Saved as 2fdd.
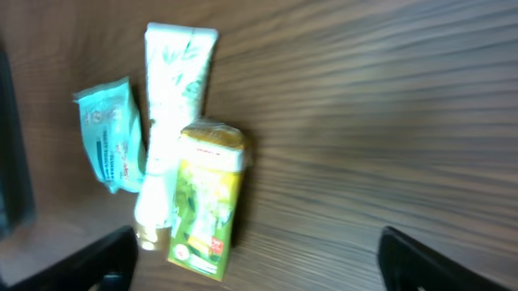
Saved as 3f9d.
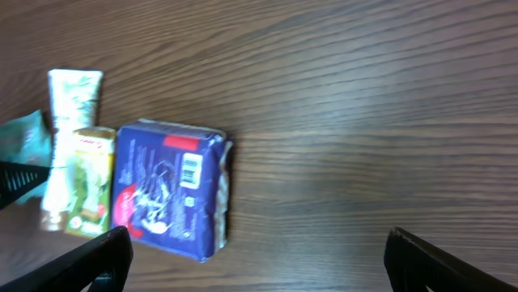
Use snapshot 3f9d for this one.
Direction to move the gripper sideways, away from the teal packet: right.
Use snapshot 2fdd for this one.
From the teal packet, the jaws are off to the right as seen in the photo.
